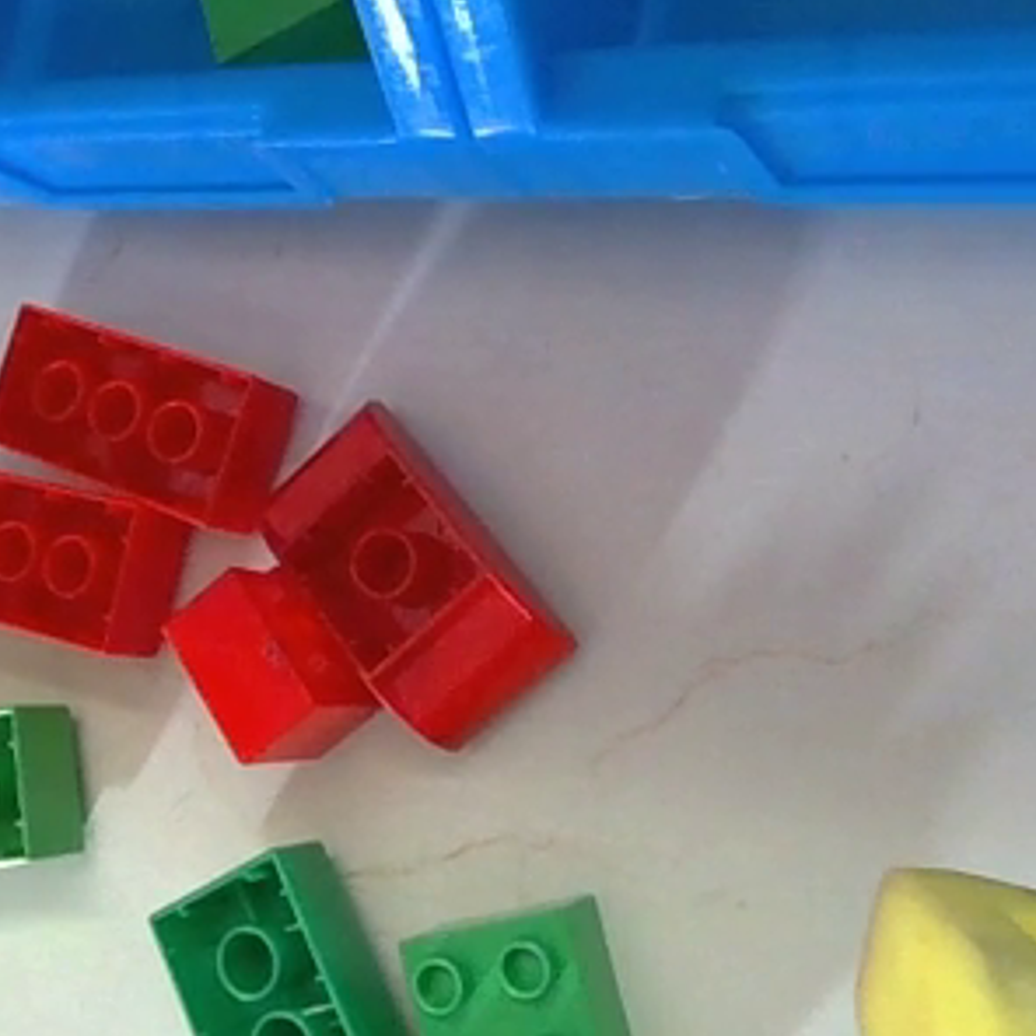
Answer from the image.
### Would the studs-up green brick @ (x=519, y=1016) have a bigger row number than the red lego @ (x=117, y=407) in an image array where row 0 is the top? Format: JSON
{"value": "yes"}

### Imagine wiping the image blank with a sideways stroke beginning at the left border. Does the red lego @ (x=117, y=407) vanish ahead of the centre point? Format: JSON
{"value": "yes"}

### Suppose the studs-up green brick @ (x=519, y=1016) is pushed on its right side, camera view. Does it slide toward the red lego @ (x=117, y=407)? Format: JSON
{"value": "yes"}

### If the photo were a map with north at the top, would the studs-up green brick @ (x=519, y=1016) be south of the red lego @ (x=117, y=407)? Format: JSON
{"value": "yes"}

